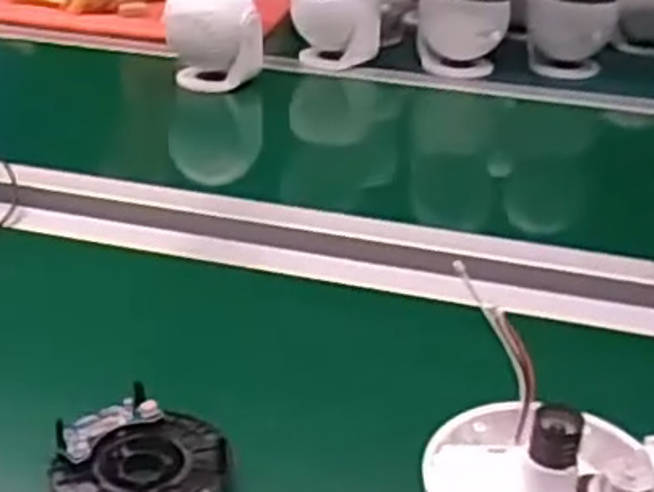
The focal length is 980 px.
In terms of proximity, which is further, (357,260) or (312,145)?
(312,145)

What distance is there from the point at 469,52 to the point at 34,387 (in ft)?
2.244

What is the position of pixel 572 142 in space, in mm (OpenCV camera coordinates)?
(357, -151, 1431)

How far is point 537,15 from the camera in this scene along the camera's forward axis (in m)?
1.303

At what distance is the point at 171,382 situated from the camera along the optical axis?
45.30 inches

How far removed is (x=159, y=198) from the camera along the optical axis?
3.119ft

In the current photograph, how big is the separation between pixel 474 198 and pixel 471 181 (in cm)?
2.7

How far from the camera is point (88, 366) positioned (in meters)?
1.095

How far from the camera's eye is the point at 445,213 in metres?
1.446

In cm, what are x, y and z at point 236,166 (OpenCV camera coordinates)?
(-11.9, -10.4, 127.8)

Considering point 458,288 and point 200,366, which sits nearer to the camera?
point 458,288

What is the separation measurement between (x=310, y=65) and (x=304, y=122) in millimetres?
85

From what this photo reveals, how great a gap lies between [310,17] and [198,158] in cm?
23.6

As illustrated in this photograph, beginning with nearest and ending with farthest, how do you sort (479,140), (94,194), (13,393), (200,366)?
(94,194) < (13,393) < (200,366) < (479,140)

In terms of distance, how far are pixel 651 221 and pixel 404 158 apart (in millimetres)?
395

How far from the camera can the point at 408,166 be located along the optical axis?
1.443m

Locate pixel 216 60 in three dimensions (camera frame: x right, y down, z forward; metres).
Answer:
(-0.135, -0.225, 1.193)

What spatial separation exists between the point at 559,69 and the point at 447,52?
159 mm

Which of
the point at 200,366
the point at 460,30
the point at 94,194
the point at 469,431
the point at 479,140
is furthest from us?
the point at 479,140

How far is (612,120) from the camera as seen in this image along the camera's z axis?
144.4cm

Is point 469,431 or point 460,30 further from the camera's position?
point 460,30

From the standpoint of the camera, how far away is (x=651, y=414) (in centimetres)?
108.5

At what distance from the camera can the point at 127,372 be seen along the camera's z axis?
1.121 metres
